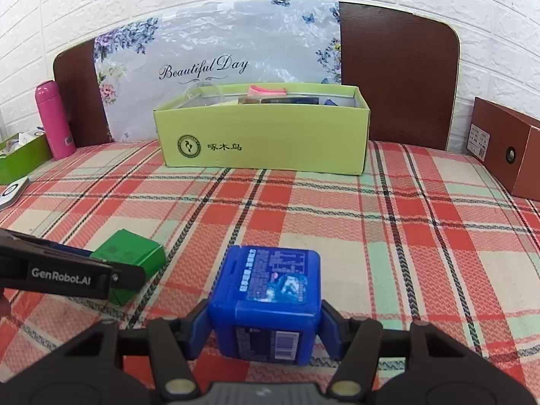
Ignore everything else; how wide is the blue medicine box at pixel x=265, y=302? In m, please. 0.05 meters
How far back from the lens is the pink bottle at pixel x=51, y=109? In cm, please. 45 centimeters
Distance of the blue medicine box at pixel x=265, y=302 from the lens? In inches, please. 5 inches
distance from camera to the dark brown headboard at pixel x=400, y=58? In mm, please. 350 millimeters
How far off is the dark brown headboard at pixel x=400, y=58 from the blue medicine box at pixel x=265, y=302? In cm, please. 45 centimeters
